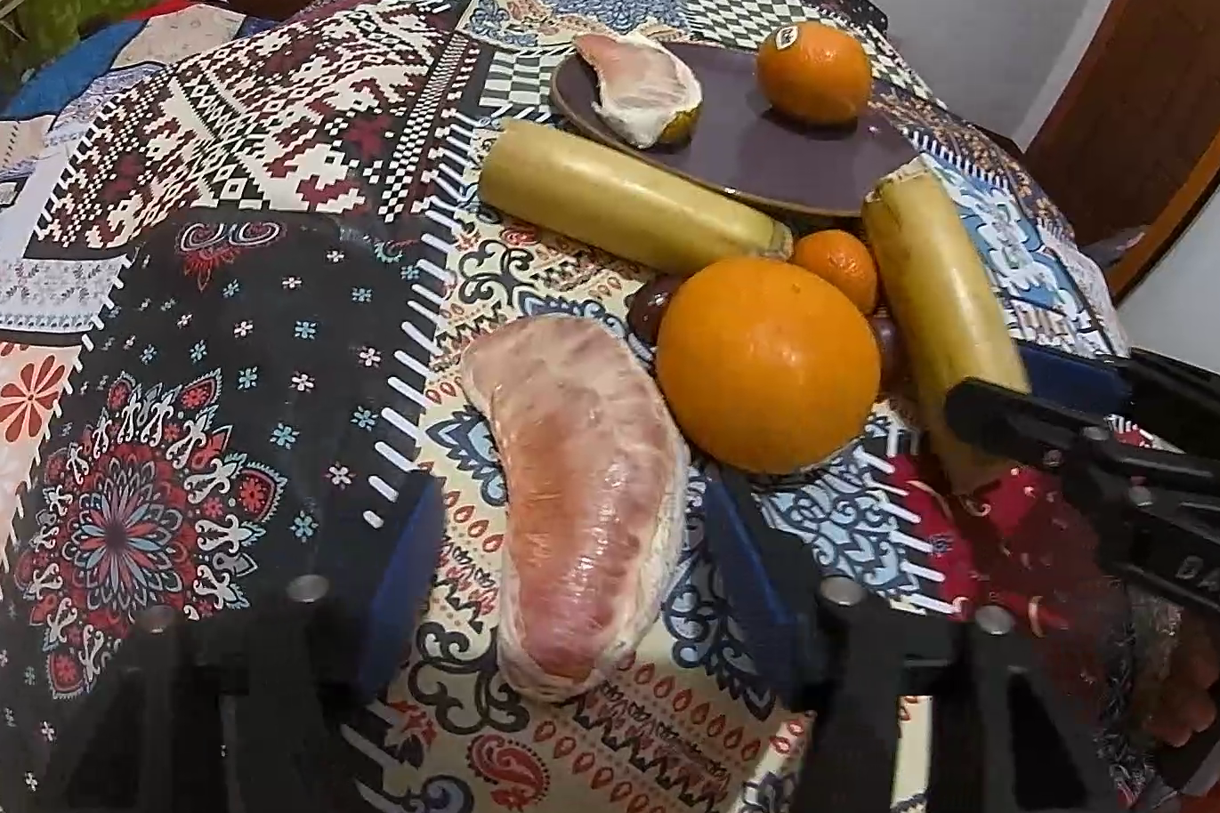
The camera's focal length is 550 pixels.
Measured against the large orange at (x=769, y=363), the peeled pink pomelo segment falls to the left in the image.
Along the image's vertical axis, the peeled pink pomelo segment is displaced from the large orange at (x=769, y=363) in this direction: down.
